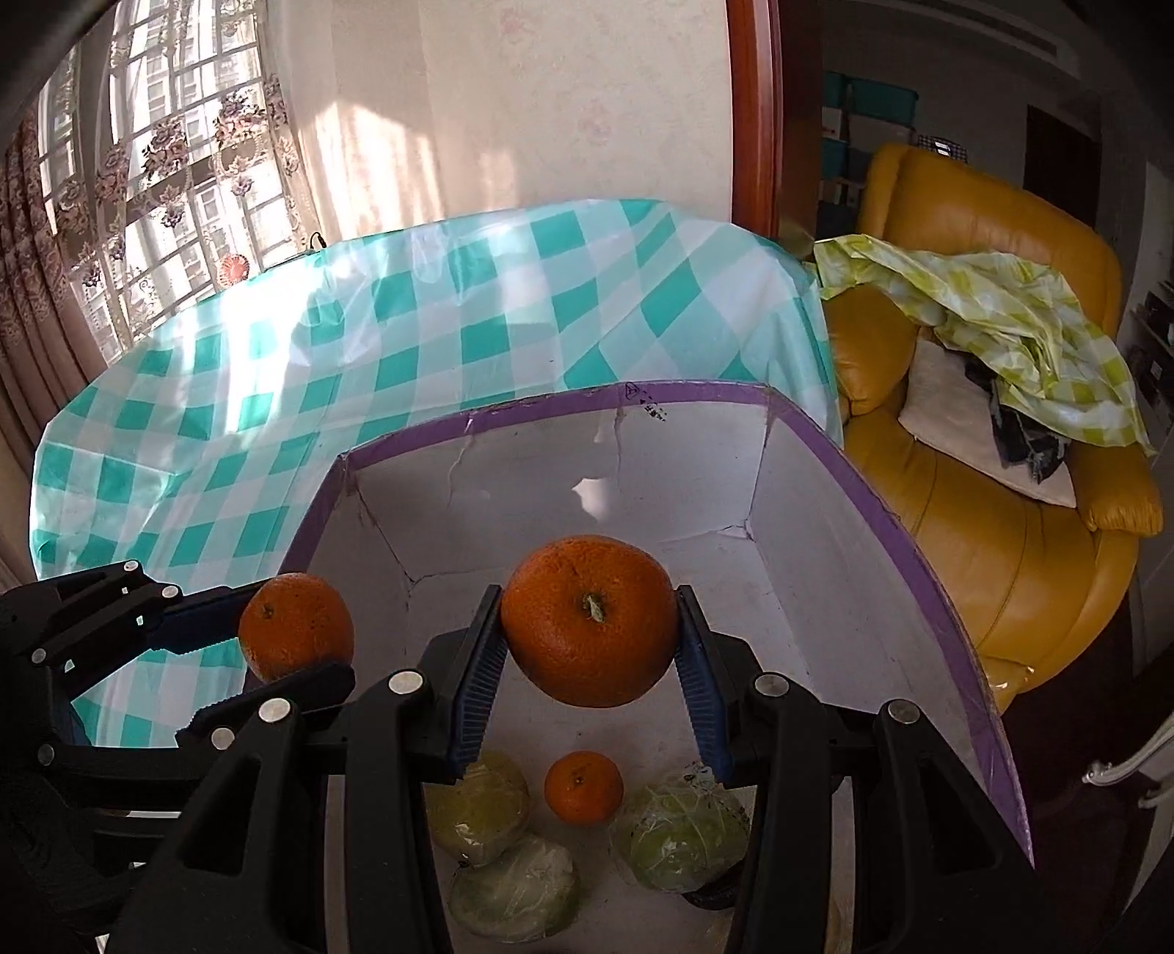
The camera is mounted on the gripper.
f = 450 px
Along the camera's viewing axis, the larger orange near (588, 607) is 9 cm out.
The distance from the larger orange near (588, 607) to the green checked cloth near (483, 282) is 51 cm.
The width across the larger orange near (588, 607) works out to 4 cm.
